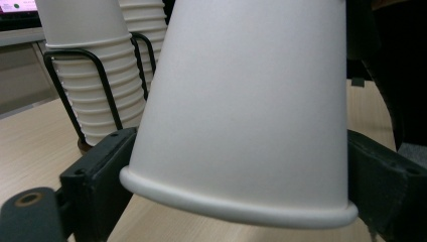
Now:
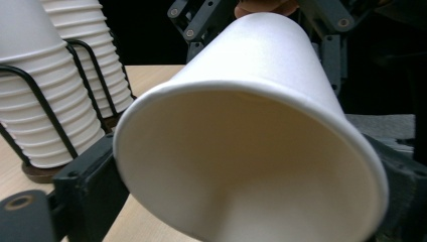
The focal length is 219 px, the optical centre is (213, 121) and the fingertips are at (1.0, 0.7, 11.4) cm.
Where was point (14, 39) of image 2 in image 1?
[92, 28]
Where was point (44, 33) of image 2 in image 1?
[116, 25]
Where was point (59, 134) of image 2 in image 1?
[114, 117]
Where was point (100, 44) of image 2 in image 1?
[157, 40]
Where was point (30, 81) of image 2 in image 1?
[99, 65]
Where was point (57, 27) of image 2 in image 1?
[127, 21]
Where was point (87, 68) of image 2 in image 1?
[144, 60]
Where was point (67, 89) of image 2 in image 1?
[127, 77]
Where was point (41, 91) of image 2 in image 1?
[106, 75]
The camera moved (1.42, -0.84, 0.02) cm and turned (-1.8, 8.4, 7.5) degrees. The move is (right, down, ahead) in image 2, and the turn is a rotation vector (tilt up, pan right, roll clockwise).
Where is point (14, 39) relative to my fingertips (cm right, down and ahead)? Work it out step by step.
In image 1: (92, 28)
Lens distortion: small
Without the rotation = (92, 28) rotated by (1.8, -8.4, -7.5) degrees = (30, 30)
Disparity in x = 30 - 14 = 16 px
Pixels from centre = 30 - 213 = -183 px
Depth = (focal length · move right - pixels from centre · move ahead) / disparity = (219 · 1.42 - (-183) · 0.02) / 16 = (310.98 - (-3.66)) / 16 = 314.64 / 16 = 19.7 cm
Right of the camera = (x - centre x) · depth / focal length = (14 - 213) · 19.7 / 219 = -17.9 cm
Down from the camera = (y - centre y) · depth / focal length = (39 - 121) · 19.7 / 219 = -7.4 cm
Offset = (right, down, depth) - fingertips = (-17.9, -7.4, 19.7) - (1.0, 0.7, 11.4) = (-18.9, -8.1, 8.3) cm
Would the fingertips close on that exact spot? no
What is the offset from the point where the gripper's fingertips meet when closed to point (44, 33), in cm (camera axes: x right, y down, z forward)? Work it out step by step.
In image 1: (116, 25)
Lens distortion: small
Without the rotation = (116, 25) rotated by (1.8, -8.4, -7.5) degrees = (59, 25)
Disparity in x = 59 - 44 = 15 px
Pixels from centre = 59 - 213 = -154 px
Depth = (focal length · move right - pixels from centre · move ahead) / disparity = (219 · 1.42 - (-154) · 0.02) / 15 = (310.98 - (-3.08)) / 15 = 314.06 / 15 = 20.9 cm
Right of the camera ≈ -16.3 cm
Down from the camera ≈ -8.4 cm
Offset = (right, down, depth) - fingertips = (-16.3, -8.4, 20.9) - (1.0, 0.7, 11.4) = (-17.3, -9.1, 9.5) cm
Would the fingertips close on that exact spot? no
